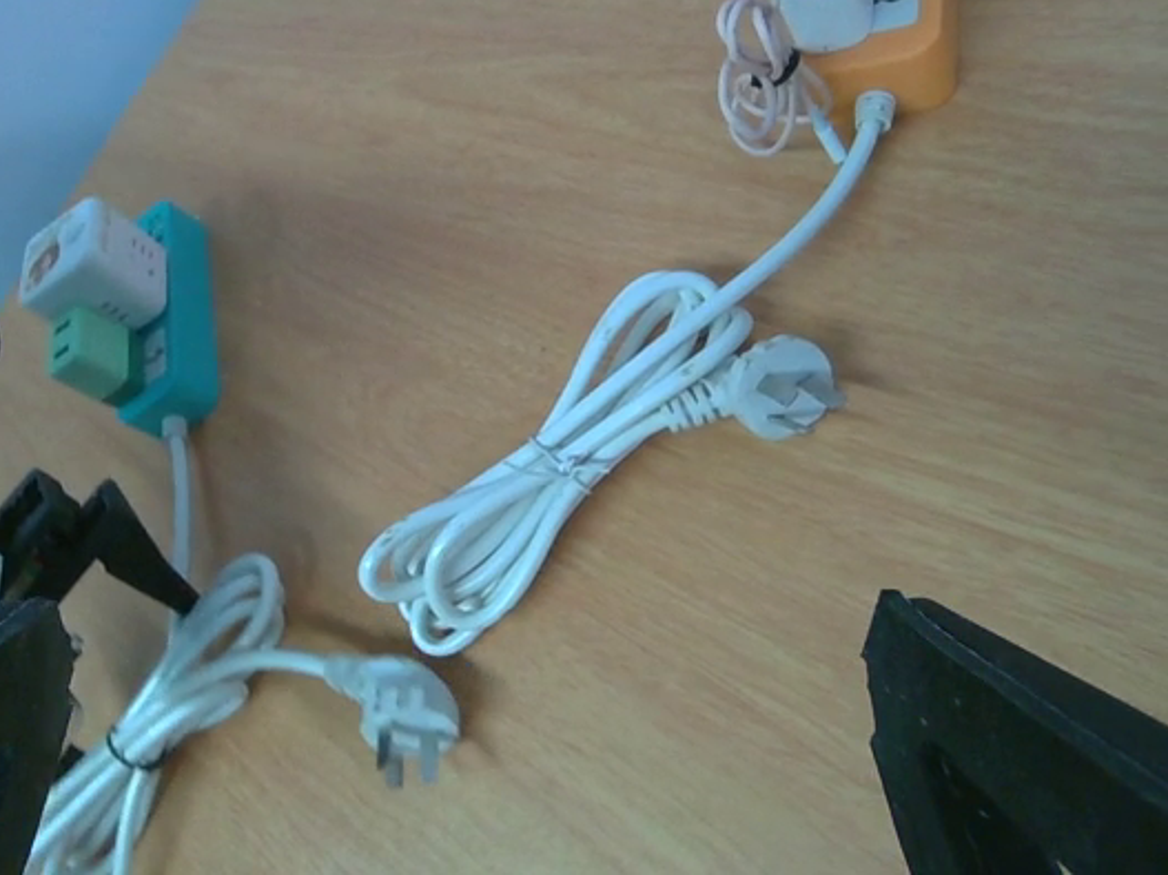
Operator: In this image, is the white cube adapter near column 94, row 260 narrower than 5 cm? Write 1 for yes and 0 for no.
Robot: 0
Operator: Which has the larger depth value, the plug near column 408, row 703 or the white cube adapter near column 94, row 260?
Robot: the white cube adapter
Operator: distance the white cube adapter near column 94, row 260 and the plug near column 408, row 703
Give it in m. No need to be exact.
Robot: 0.29 m
